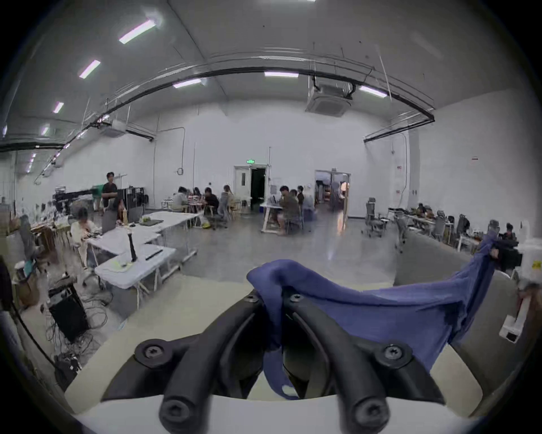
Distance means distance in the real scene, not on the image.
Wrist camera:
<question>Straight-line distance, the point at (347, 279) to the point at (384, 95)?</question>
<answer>21.5 feet</answer>
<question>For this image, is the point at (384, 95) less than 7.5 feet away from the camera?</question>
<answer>no</answer>
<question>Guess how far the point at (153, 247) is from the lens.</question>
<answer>3.7 feet</answer>
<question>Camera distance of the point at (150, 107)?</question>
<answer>16.7 feet</answer>
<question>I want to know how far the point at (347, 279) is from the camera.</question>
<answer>7.2 feet</answer>
